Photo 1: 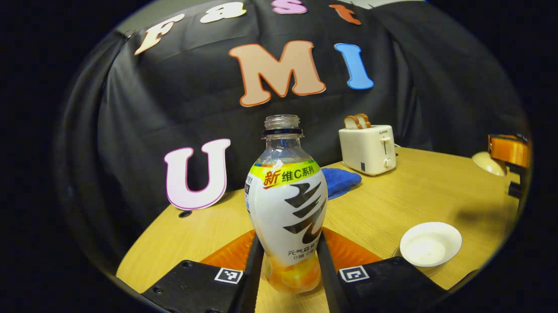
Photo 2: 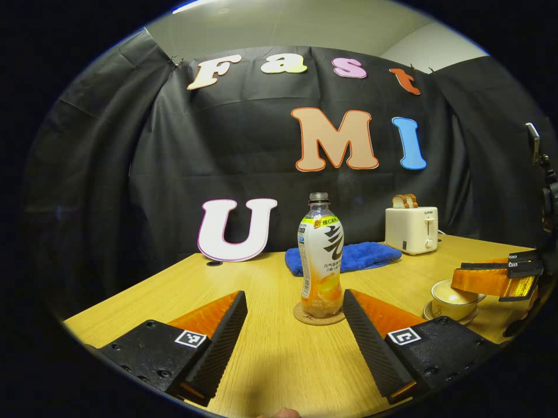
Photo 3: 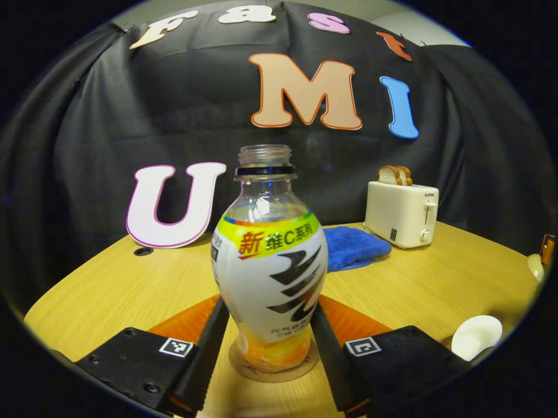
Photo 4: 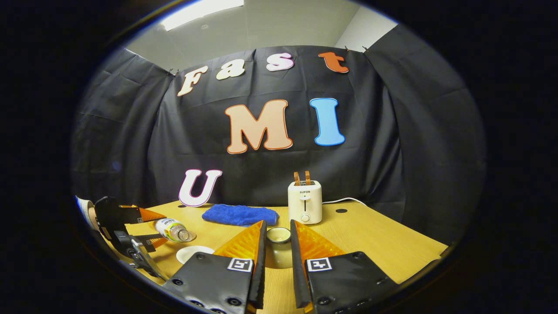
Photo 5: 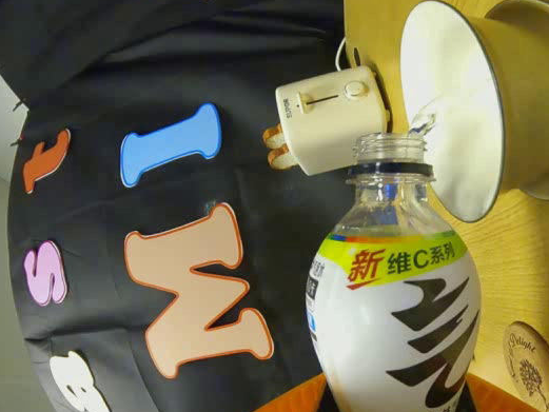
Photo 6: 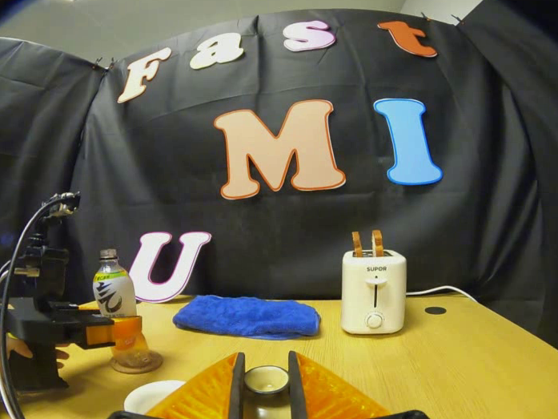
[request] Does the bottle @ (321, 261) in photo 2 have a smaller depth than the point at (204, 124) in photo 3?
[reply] Yes
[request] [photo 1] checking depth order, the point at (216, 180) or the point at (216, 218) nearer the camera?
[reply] point at (216, 218)
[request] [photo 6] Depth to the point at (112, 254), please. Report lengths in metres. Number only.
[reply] 0.327
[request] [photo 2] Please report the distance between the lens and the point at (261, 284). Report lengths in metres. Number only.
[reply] 0.403
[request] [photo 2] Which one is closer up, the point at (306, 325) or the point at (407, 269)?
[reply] point at (306, 325)
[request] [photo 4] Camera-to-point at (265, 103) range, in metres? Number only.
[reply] 0.776
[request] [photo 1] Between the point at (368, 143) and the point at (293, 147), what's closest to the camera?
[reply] point at (293, 147)
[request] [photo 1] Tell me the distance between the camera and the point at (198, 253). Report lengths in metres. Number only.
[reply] 0.250
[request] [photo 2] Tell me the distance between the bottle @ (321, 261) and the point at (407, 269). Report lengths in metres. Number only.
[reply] 0.316
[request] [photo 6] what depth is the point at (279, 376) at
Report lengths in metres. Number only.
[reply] 0.108
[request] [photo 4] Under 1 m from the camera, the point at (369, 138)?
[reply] Yes
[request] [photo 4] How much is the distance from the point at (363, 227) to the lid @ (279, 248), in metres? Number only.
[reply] 0.412
